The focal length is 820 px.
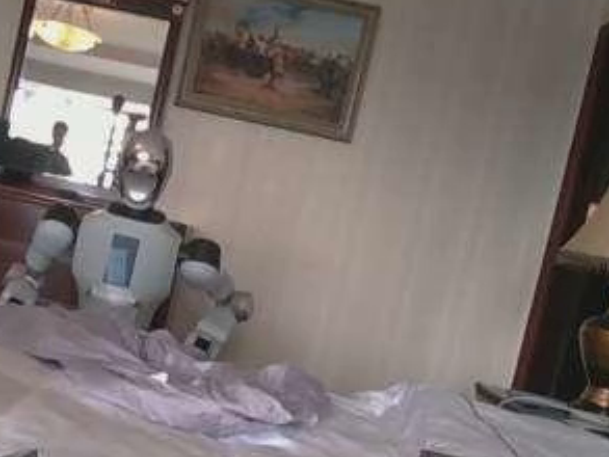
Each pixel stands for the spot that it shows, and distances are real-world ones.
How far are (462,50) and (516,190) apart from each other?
66.2 cm

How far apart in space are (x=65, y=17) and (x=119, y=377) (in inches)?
108.41

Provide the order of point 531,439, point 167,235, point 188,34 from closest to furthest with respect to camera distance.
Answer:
point 531,439 < point 167,235 < point 188,34

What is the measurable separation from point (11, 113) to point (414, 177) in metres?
1.826

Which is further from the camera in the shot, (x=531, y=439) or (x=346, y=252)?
(x=346, y=252)

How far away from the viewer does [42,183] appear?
139.57 inches

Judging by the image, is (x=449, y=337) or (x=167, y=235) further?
(x=449, y=337)

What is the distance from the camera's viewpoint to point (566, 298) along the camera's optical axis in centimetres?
368.7

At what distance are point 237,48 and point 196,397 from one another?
8.983ft

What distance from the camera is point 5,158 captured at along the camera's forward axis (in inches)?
126.65

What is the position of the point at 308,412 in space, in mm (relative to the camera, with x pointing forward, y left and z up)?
(1444, -5, -327)

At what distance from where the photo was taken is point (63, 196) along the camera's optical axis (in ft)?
10.616

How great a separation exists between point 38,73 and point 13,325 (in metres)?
2.464

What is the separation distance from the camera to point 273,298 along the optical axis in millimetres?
3708

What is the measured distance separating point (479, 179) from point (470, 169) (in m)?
0.059

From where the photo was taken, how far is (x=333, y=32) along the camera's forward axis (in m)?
3.714

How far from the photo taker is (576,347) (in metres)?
3.680

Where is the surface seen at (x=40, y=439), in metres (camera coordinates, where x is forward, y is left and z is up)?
(0.862, 0.292, -0.234)

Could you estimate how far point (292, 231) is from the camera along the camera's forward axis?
3.712 m

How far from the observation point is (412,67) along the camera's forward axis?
375.5 cm

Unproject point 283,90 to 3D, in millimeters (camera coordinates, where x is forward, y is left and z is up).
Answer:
(3693, 103, 612)

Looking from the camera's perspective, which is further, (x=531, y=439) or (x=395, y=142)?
(x=395, y=142)

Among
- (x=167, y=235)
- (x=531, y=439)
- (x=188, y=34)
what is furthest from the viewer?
(x=188, y=34)
